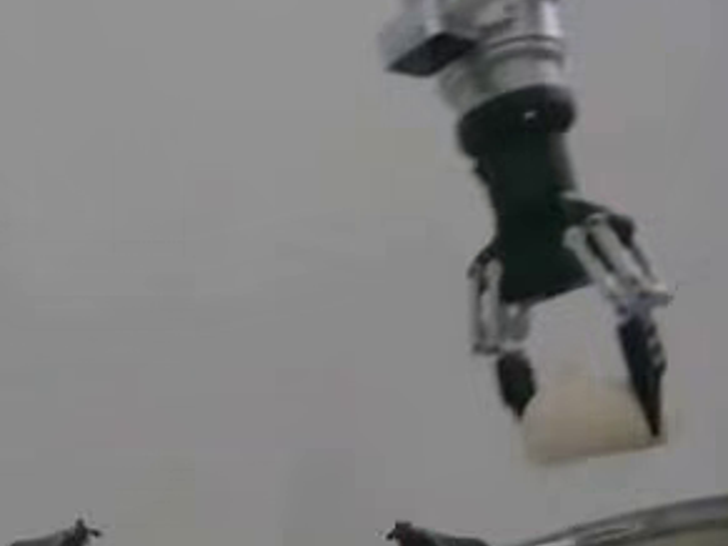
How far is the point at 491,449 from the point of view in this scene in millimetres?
784

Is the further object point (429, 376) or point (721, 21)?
point (721, 21)

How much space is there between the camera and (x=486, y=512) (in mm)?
771

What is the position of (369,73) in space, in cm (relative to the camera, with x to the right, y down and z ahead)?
(0.0, -18.6, 81.5)

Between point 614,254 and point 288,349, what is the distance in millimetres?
347

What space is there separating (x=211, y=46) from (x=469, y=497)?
47.3 centimetres

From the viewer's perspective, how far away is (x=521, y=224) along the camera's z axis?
47.9 cm

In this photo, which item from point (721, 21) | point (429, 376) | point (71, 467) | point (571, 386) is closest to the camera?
point (571, 386)

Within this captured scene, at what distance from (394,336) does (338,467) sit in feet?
0.419

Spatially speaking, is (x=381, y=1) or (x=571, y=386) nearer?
(x=571, y=386)

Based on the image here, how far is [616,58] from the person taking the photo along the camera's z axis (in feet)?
2.993

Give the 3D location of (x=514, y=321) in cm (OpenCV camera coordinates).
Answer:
(8.2, 2.9, 49.5)

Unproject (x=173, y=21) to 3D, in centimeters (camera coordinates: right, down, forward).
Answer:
(-17.5, -22.9, 75.5)

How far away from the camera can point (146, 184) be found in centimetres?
71.7

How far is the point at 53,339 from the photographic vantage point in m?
0.661

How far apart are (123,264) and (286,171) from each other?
173mm

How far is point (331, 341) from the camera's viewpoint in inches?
29.13

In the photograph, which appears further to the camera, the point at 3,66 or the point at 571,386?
the point at 3,66

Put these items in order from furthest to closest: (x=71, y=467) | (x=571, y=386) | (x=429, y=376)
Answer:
(x=429, y=376) > (x=71, y=467) > (x=571, y=386)

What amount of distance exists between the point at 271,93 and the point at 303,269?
16.6 centimetres

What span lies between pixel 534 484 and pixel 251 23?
19.75 inches

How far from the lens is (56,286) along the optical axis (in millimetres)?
670

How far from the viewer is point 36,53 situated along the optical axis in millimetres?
703
